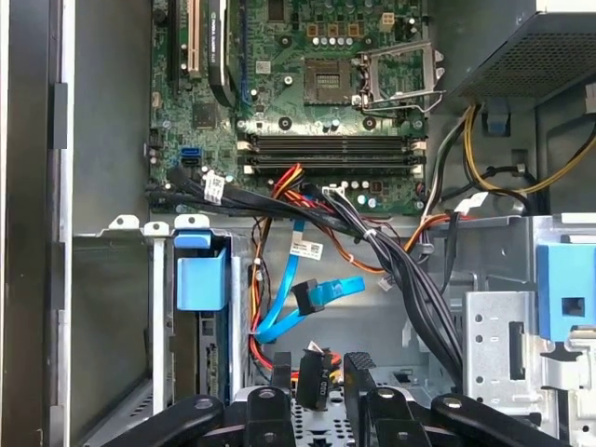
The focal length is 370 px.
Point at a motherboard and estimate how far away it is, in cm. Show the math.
Location: (267, 86)
Edge pixels: (152, 94), (426, 108)
Span in the image = sqrt((426 - 152)^2 + (108 - 94)^2) = 274 px
True span: about 23.9 cm
Distance from the camera = focal length * true span / span in the image = 370 * 23.9 / 274 = 32.3 cm
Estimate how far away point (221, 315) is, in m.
0.192
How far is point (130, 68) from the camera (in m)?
0.287
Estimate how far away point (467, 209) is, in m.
0.249
